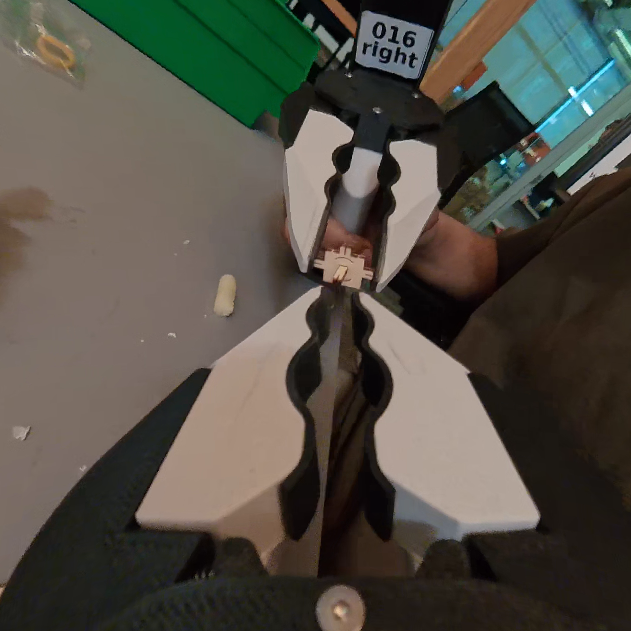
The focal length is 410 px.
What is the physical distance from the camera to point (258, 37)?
1.172 feet

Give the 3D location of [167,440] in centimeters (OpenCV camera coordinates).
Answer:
(-2.7, 2.4, 7.9)

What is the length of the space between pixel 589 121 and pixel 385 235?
13.342ft

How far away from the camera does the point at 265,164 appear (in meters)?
0.393

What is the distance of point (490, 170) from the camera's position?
4462 millimetres

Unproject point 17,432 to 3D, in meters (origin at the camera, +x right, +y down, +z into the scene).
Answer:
(-0.092, 0.037, 0.136)

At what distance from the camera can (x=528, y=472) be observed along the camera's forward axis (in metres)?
0.068

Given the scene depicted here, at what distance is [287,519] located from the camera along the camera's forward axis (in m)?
0.070

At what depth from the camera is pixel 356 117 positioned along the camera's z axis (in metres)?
0.219

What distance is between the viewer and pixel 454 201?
3979mm

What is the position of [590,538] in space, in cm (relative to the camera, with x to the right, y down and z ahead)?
(4.2, 3.4, 5.7)

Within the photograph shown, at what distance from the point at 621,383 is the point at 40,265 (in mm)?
282

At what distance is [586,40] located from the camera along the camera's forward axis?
4814mm

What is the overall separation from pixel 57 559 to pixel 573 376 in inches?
10.00

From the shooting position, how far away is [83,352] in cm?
16.6
